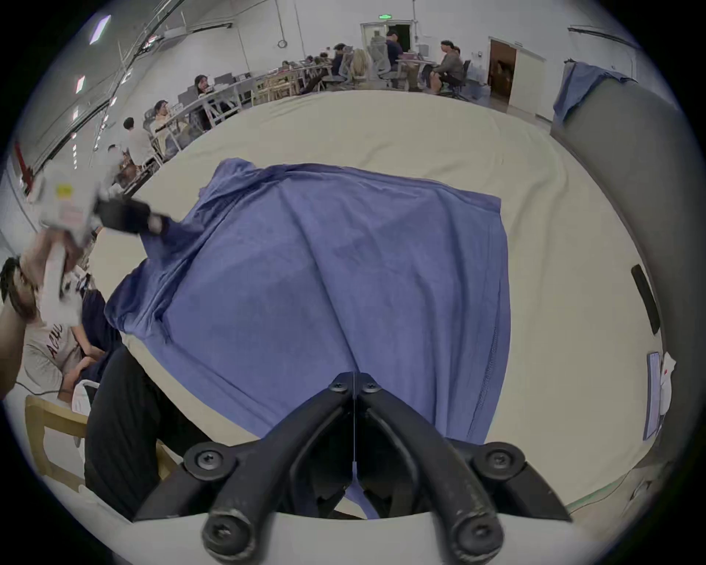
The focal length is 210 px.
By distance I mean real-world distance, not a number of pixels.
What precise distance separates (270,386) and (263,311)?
0.075 meters

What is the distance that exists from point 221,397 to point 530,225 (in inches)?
17.85

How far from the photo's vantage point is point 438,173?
12.09 inches

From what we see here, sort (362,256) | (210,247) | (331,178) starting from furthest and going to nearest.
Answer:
(331,178) > (210,247) > (362,256)

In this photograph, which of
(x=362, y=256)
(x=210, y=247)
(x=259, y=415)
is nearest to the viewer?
(x=259, y=415)

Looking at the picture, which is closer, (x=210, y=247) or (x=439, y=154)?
(x=210, y=247)

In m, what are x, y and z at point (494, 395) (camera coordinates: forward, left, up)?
(0.139, -0.124, -0.099)

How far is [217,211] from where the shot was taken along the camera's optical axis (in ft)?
1.004

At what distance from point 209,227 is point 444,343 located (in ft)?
1.223

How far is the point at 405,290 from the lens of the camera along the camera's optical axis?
7.67 inches

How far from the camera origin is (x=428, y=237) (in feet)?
0.747

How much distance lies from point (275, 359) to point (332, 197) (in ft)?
0.745

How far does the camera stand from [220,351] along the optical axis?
7.36 inches

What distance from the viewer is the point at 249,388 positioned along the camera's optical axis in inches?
6.62

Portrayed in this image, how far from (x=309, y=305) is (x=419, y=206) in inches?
7.48

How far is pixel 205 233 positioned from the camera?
0.283 metres

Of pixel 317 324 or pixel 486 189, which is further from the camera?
pixel 486 189

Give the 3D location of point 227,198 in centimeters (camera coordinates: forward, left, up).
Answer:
(31.6, 22.7, 15.3)

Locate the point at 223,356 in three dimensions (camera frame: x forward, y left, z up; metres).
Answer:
(0.184, 0.136, -0.078)

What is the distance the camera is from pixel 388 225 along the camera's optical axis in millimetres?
243

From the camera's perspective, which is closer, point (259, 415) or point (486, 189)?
point (259, 415)

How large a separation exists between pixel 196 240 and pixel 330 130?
16.94 inches

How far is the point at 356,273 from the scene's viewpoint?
8.22 inches
